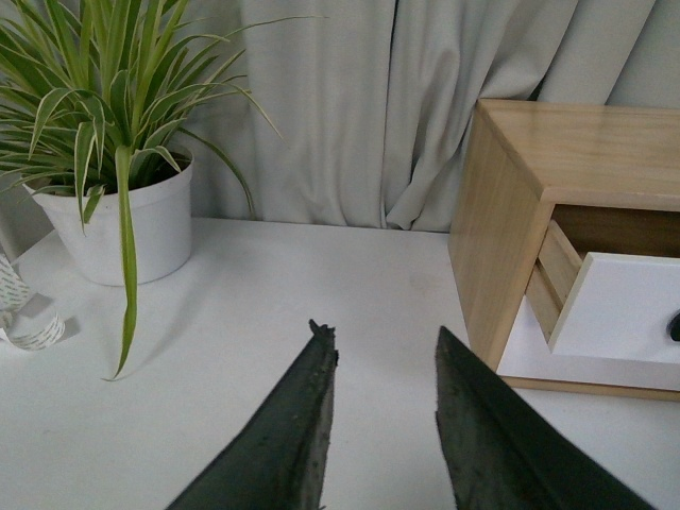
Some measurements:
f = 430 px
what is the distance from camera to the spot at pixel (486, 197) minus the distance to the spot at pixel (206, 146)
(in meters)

About -0.165 m.

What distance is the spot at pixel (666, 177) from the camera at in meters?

About 0.320 m.

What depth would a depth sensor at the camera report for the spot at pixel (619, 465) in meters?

About 0.352 m.

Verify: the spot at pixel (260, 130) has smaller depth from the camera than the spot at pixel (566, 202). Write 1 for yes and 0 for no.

0

